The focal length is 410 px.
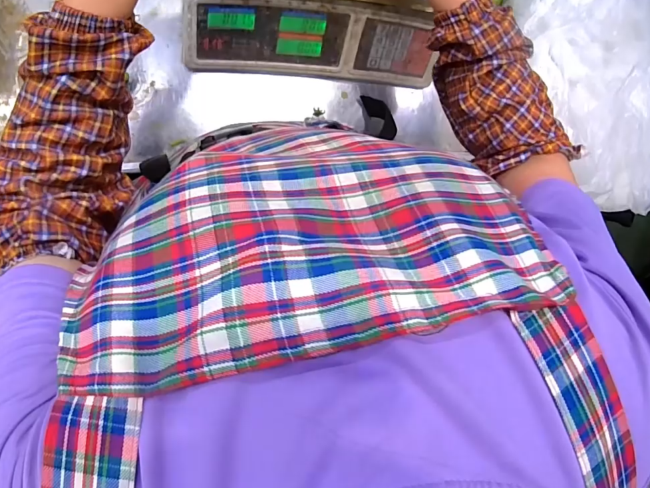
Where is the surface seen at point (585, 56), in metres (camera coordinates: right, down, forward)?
(0.360, -0.238, 0.426)

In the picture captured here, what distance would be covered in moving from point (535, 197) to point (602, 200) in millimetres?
264

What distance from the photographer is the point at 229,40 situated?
0.43 m

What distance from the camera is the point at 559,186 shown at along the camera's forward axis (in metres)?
0.29

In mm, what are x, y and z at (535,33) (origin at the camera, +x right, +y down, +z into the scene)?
(284, -264, 432)

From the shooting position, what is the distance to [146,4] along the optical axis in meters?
0.43

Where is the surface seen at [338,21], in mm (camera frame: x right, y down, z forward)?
(22, -259, 431)

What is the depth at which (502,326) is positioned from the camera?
0.580 ft

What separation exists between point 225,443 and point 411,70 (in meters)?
0.49

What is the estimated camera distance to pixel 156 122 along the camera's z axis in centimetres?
46.7

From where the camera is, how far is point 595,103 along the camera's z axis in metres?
0.42

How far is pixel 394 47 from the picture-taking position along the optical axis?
466 millimetres

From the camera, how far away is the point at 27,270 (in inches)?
7.78

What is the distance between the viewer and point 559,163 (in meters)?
0.32
